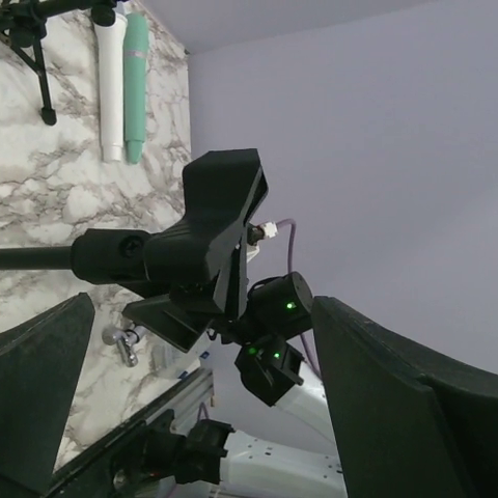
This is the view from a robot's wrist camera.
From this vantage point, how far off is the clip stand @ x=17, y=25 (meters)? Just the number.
0.387
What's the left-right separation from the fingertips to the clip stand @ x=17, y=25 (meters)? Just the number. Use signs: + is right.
-0.191
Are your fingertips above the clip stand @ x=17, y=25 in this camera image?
no
